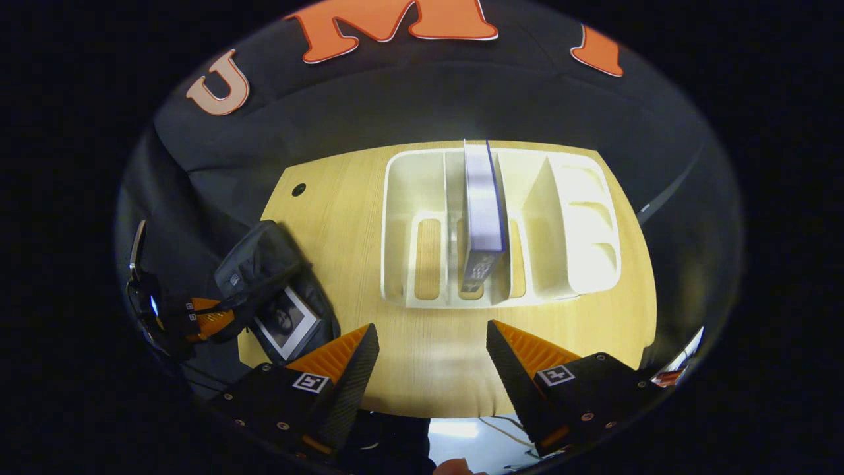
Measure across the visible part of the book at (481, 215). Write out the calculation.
Real span ~ 3.1 cm
Edges: (465, 215), (502, 216)
Span in pixels = sqrt((502 - 465)**2 + (216 - 215)**2) = 37 px
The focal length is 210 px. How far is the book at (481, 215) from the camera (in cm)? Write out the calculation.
Distance from the camera = focal length * real span / span in pixels = 210 * 3.1 / 37 = 17.6 cm
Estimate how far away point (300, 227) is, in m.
0.506
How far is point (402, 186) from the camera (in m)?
0.347
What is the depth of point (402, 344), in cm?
36.8
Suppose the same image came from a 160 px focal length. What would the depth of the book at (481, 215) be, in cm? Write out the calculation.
Distance from the camera = focal length * real span / span in pixels = 160 * 3.1 / 37 = 13.4 cm
